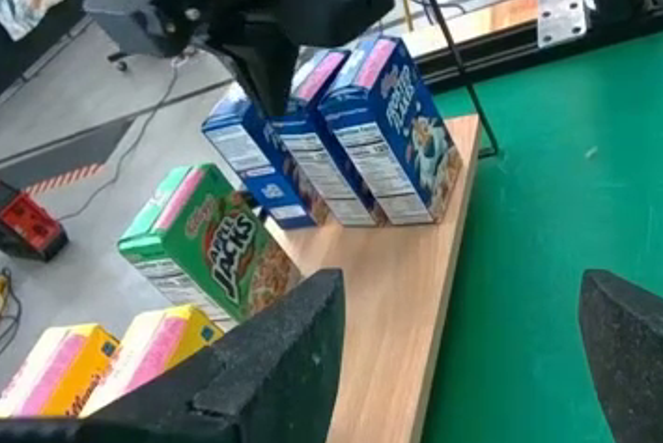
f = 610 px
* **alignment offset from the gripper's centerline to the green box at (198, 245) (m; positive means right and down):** [-0.146, +0.112]
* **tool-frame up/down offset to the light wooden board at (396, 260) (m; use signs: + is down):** +0.146
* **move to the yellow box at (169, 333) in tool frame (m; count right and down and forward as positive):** [-0.126, +0.108, +0.151]
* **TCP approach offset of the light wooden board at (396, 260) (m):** 0.303
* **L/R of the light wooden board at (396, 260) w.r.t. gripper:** left
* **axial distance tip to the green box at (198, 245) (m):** 0.256
